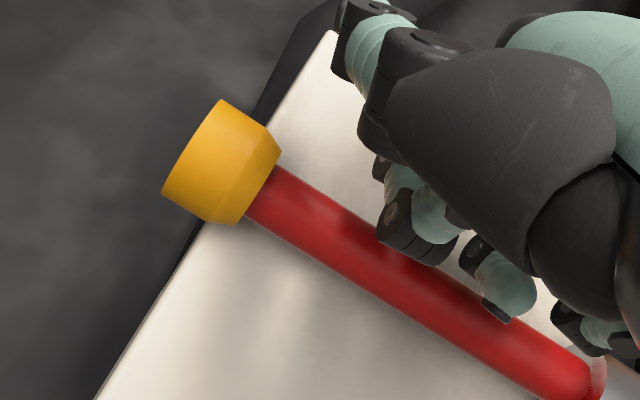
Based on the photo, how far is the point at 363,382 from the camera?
16.4 cm

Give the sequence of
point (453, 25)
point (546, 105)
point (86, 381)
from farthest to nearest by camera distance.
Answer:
1. point (453, 25)
2. point (86, 381)
3. point (546, 105)

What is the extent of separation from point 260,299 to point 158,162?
11.0 centimetres

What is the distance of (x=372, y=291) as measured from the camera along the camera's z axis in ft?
0.564

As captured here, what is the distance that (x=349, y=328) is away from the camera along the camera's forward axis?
0.555 ft

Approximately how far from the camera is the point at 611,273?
71 mm

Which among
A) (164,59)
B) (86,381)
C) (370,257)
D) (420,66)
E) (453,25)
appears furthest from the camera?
(453,25)

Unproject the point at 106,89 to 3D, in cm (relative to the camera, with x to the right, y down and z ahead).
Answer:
(-9.2, -4.8, 25.3)

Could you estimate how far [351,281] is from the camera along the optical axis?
17.4cm

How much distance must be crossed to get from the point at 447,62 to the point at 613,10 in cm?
44.9

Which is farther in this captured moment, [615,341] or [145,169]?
[145,169]

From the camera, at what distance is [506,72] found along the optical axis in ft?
0.284

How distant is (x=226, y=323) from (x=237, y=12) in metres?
0.197

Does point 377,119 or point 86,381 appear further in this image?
point 86,381

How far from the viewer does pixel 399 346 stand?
174 millimetres

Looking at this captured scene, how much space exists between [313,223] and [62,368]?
10.8 centimetres

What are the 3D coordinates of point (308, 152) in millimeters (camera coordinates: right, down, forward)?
(-4, -15, 189)

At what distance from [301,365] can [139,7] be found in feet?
0.649

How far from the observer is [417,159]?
9.8 centimetres

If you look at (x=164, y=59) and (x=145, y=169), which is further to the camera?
(x=164, y=59)

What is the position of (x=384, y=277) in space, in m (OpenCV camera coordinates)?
(0.019, 0.022, 0.168)

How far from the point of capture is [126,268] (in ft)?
0.738

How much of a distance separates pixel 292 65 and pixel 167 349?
0.137m
